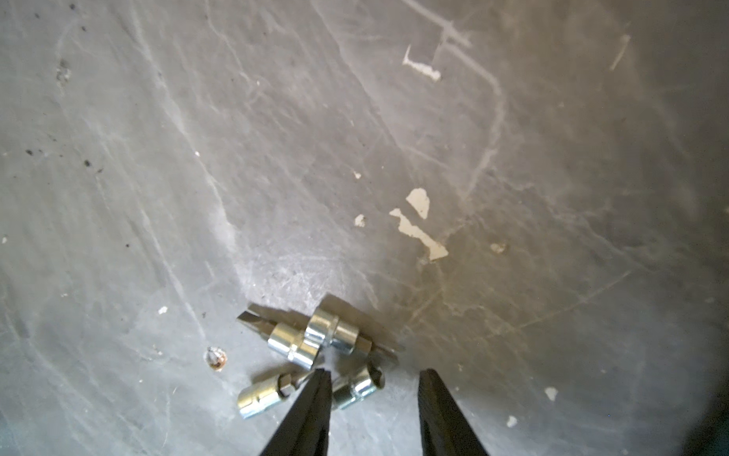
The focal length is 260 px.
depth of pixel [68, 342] Roughly 12.2 centimetres.
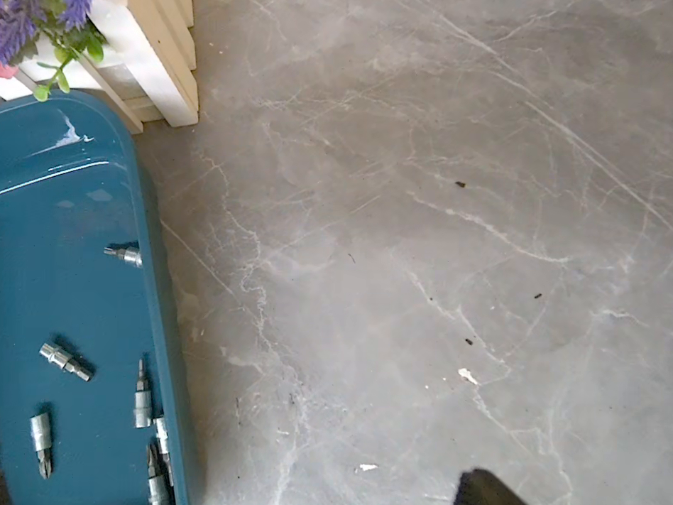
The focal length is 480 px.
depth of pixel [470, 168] Roughly 29.2 centimetres.
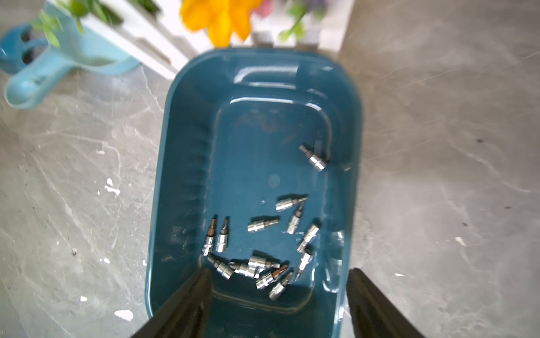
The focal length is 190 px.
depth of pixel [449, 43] Roughly 19.7 centimetres.
